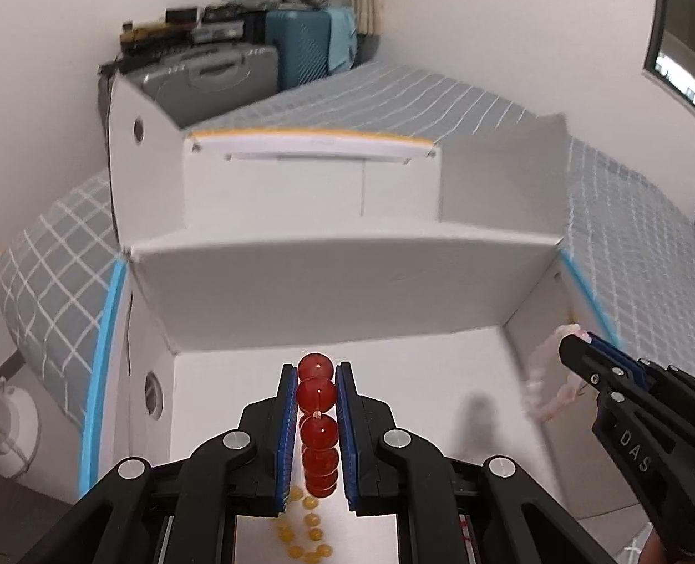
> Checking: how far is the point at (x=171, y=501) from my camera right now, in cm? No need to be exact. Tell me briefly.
I'd say 6 centimeters.
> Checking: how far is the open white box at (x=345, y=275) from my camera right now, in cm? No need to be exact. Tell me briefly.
I'd say 23 centimeters.
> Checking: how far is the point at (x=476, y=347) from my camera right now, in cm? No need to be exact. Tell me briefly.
I'd say 31 centimeters.
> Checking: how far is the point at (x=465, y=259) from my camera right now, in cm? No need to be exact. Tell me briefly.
I'd say 24 centimeters.
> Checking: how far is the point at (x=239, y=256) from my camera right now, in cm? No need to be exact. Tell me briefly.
I'd say 19 centimeters.
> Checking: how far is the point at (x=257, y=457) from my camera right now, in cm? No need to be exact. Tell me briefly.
I'd say 7 centimeters.
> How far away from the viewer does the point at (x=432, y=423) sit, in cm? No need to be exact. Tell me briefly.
About 25 centimeters from the camera.
